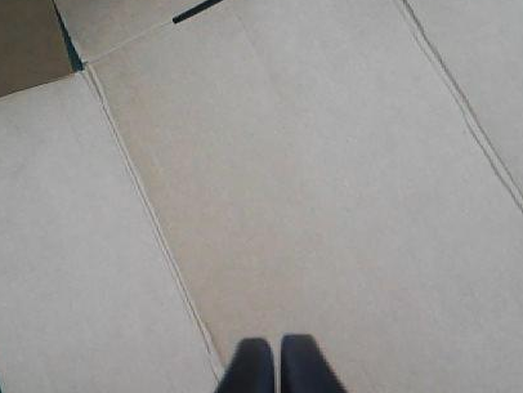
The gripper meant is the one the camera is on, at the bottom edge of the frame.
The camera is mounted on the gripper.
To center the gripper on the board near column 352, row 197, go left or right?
right

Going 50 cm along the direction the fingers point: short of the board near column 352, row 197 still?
No

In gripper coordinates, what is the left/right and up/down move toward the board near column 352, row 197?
Right by 4.5 cm, then down by 4.0 cm

